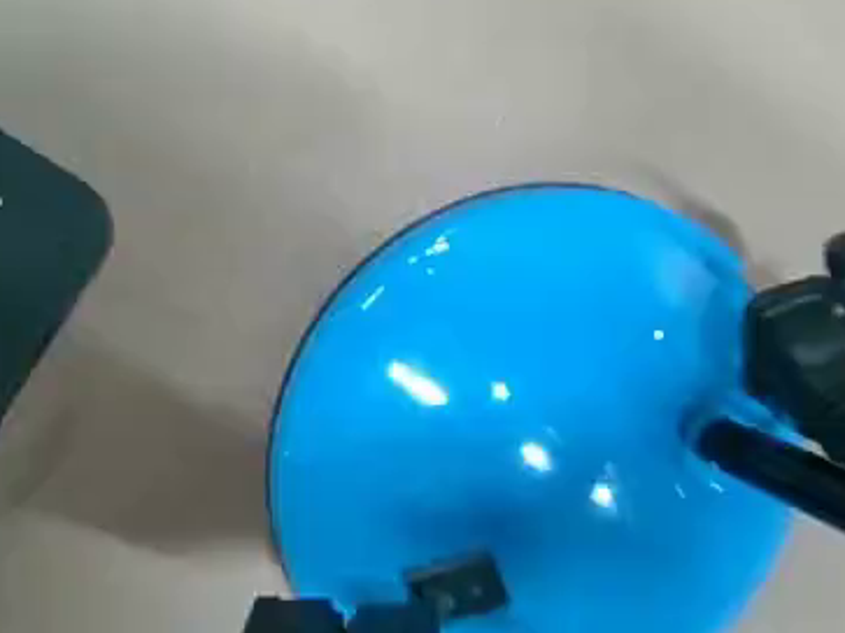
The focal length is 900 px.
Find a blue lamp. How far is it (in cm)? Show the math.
Pixel: (499, 392)
Opposite edges: (270, 501), (761, 415)
Apparent size = sqrt((761 - 270)^2 + (501 - 415)^2) = 498 px
Actual size ≈ 11.2 cm
Depth = focal length * actual size / apparent size = 900 * 11.2 / 498 = 20.2 cm
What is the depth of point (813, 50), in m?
0.22
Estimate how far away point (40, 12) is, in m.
0.18
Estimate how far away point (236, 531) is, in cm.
21.4
